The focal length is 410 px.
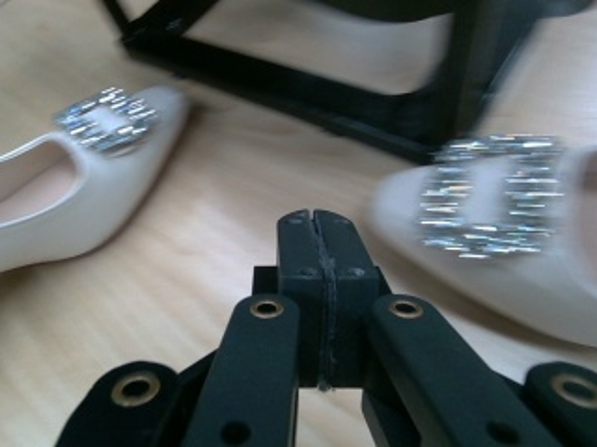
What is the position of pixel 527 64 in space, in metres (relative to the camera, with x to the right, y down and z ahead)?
(0.126, -0.088, 0.229)

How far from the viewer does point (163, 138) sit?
0.22 m

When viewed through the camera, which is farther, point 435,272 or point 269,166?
point 269,166

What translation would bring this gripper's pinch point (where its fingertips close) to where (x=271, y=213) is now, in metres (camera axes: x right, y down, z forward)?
(-0.018, -0.014, 0.099)

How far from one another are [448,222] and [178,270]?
13.1 cm

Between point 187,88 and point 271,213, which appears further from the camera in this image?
point 187,88

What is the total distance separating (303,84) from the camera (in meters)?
0.24

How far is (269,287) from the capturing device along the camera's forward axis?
0.09 m

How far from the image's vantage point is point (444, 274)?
15.9cm

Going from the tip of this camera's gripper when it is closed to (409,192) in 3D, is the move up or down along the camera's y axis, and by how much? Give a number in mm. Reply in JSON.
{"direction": "up", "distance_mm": 21}

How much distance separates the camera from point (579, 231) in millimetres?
178

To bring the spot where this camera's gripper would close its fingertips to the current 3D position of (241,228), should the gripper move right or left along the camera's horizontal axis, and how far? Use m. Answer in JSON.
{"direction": "left", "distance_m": 0.033}

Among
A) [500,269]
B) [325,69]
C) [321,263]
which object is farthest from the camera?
[325,69]

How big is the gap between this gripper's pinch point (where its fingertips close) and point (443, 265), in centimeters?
6.6

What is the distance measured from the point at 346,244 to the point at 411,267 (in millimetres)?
102

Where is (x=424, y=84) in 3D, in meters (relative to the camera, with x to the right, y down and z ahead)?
(0.067, -0.074, 0.218)

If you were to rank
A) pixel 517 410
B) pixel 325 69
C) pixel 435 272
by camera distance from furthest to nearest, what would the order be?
pixel 325 69
pixel 435 272
pixel 517 410

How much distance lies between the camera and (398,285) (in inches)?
7.06

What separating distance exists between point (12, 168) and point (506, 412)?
25.8 cm

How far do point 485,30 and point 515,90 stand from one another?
88 millimetres

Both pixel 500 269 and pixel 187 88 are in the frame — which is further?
pixel 187 88

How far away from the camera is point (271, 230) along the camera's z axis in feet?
0.68

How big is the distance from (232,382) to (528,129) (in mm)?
209

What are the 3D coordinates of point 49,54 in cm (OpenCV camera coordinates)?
(-21.5, -14.6, 33.7)

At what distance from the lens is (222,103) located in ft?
0.86

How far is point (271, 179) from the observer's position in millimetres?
223

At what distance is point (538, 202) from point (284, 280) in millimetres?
105
